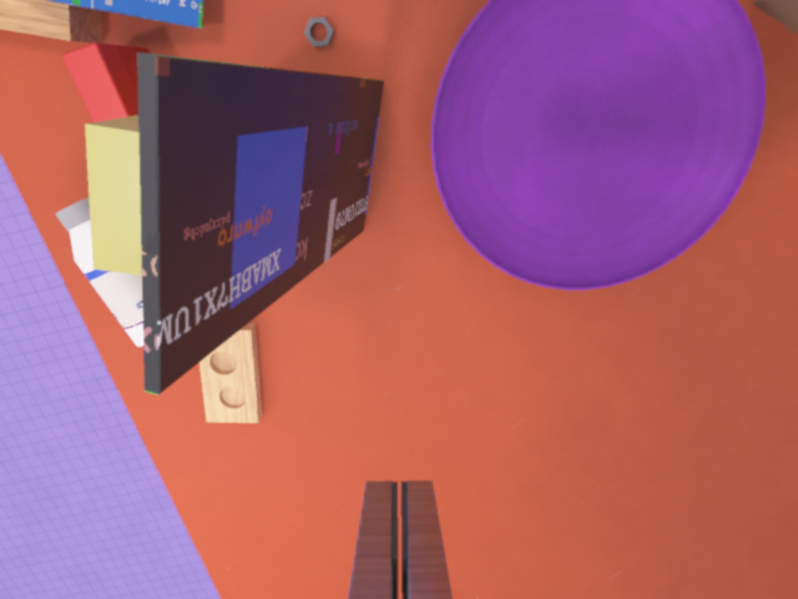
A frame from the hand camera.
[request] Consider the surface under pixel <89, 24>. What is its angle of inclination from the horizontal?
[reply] ~90 deg
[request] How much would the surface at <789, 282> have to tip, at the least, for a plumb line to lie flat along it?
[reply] ~90 deg
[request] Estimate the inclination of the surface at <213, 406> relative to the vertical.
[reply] ~89 deg
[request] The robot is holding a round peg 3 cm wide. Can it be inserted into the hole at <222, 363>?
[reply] no
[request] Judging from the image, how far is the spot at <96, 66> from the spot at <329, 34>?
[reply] ~14 cm
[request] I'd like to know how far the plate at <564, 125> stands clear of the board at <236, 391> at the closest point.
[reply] ~17 cm
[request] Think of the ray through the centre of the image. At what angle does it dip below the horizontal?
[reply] ~68 deg
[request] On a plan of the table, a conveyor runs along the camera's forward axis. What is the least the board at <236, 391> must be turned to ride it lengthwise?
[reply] ~3 deg
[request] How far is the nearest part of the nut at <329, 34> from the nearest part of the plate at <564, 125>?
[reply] ~7 cm
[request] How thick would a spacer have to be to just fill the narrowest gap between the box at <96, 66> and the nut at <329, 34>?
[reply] ~10 cm
